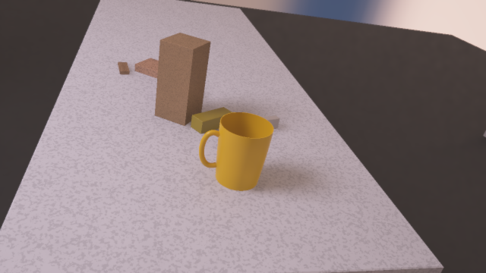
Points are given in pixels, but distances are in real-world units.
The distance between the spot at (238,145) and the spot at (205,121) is 0.218 metres.
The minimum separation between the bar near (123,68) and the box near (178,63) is 0.198 metres.
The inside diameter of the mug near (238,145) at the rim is 0.094 metres.
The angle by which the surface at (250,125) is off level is 88 deg.
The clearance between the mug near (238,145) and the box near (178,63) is 0.161 metres.
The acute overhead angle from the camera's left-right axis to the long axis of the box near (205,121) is 45 deg.
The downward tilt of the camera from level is 29 deg.
